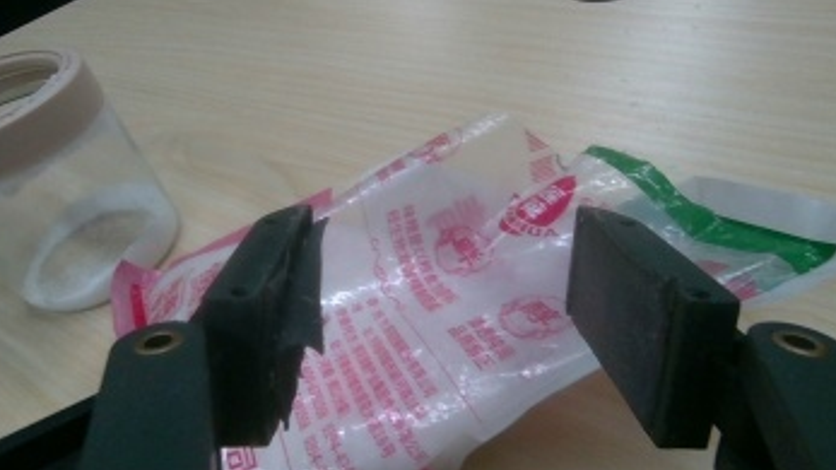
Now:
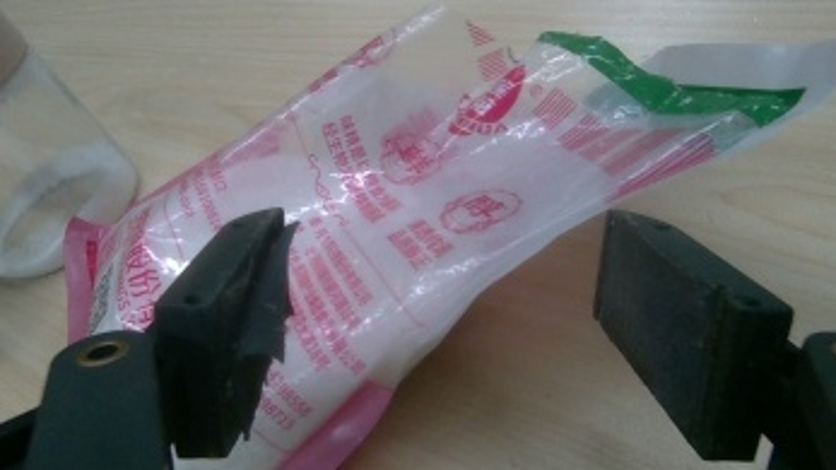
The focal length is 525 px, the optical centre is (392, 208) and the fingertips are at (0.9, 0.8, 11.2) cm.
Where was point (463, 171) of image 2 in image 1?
[515, 272]
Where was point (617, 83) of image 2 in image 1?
[662, 206]
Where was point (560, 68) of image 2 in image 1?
[607, 184]
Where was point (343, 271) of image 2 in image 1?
[406, 359]
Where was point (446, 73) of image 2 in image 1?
[501, 173]
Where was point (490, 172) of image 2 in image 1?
[542, 277]
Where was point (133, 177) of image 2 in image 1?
[175, 221]
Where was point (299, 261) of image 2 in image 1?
[357, 340]
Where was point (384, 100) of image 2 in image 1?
[444, 193]
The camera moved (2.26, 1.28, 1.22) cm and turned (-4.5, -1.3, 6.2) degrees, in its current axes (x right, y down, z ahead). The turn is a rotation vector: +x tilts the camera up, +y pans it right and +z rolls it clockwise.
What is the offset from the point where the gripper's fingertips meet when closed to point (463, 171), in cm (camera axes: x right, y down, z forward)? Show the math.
In image 1: (515, 272)
Lens distortion: small
Corrected for the turn = (515, 272) rotated by (4.5, 1.3, -6.2) degrees = (531, 217)
Shift in x = 531 - 463 = 68 px
Pixels from centre = 531 - 392 = 139 px
Depth = (focal length · move right - pixels from centre · move ahead) / shift = (525 · 2.26 - 139 · 1.22) / 68 = (1186.5 - 169.58) / 68 = 1016.92 / 68 = 15.0 cm
Right of the camera = (x - centre x) · depth / focal length = (463 - 392) · 15.0 / 525 = 2.0 cm
Down from the camera = (y - centre y) · depth / focal length = (171 - 208) · 15.0 / 525 = -1.1 cm
From the fingertips = (right, down, depth) - fingertips = (2.0, -1.1, 15.0) - (0.9, 0.8, 11.2) = (1.1, -1.9, 3.8) cm
Between the fingers? no
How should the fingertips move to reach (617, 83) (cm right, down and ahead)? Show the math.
In image 1: (662, 206)
Lens distortion: small
Corrected for the turn = (662, 206) rotated by (4.5, 1.3, -6.2) degrees = (675, 134)
Shift in x = 675 - 617 = 58 px
Pixels from centre = 675 - 392 = 283 px
Depth = (focal length · move right - pixels from centre · move ahead) / shift = (525 · 2.26 - 283 · 1.22) / 58 = (1186.5 - 345.26) / 58 = 841.24 / 58 = 14.5 cm
Right of the camera = (x - centre x) · depth / focal length = (617 - 392) · 14.5 / 525 = 6.2 cm
Down from the camera = (y - centre y) · depth / focal length = (83 - 208) · 14.5 / 525 = -3.5 cm
From the fingertips = (right, down, depth) - fingertips = (6.2, -3.5, 14.5) - (0.9, 0.8, 11.2) = (5.3, -4.3, 3.3) cm
Between the fingers? no
